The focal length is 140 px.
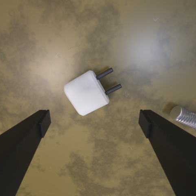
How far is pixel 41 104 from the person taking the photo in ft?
0.546

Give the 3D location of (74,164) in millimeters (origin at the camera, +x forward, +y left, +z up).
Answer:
(200, 34, -94)

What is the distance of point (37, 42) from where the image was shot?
0.141 meters

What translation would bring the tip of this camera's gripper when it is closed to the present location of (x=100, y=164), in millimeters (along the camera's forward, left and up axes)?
(98, -6, -80)

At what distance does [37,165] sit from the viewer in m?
0.202

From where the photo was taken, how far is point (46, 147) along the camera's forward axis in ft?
0.623

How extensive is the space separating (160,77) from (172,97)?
28 millimetres

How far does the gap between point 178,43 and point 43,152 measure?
0.678 feet

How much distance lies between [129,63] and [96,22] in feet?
0.168

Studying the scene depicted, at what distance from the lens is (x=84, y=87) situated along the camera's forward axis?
0.138m

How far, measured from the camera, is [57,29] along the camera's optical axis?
13.7 centimetres

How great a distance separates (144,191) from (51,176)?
0.140 meters

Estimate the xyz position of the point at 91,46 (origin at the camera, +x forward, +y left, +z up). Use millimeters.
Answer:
(143, 8, 52)

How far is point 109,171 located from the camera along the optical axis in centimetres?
20.3

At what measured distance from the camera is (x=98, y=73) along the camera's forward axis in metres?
0.153

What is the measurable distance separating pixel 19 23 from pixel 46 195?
25.1cm

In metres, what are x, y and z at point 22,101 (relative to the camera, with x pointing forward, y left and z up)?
(0.165, 0.091, -0.004)

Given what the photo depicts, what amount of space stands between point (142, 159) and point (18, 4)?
0.747 ft

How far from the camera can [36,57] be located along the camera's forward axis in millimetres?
147
